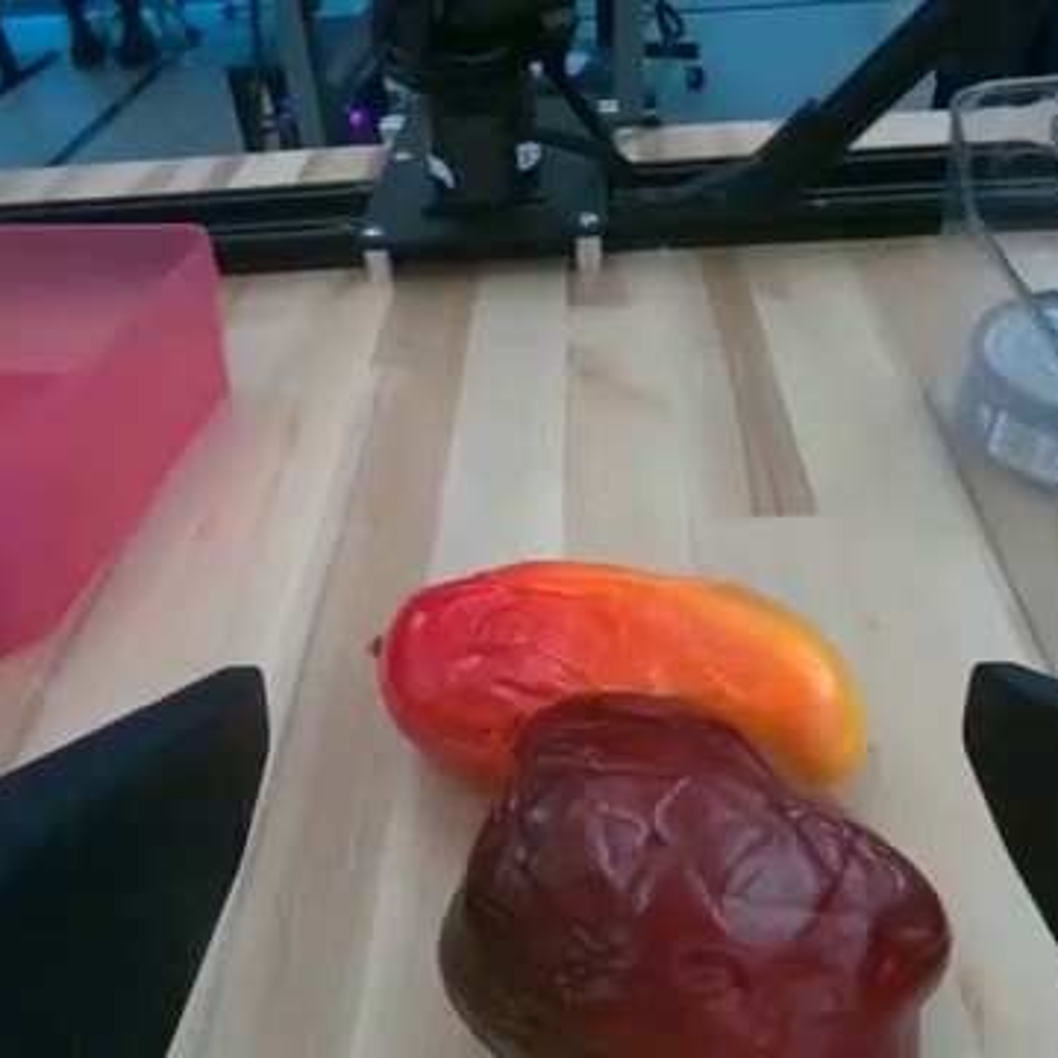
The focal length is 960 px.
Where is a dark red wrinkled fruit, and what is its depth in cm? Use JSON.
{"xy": [692, 921], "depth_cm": 15.4}
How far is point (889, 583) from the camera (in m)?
0.298
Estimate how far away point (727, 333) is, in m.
0.420
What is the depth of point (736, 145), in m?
0.570
